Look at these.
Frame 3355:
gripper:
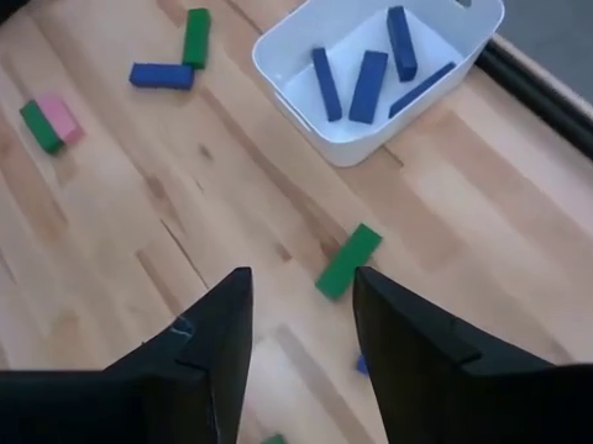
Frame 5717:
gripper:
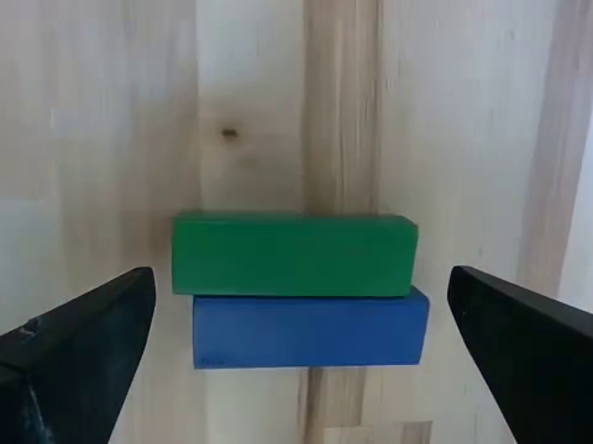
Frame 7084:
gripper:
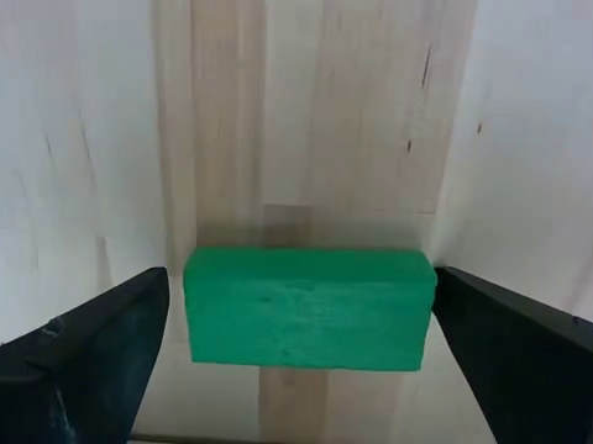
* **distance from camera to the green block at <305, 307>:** 93 millimetres
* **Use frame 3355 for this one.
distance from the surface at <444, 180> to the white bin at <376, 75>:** 127 millimetres
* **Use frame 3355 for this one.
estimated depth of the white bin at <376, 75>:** 414 millimetres
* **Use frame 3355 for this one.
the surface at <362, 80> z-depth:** 415 millimetres
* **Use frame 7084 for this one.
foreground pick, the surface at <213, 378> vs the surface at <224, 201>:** the surface at <224, 201>
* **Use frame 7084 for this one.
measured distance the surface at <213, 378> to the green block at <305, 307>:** 50 millimetres
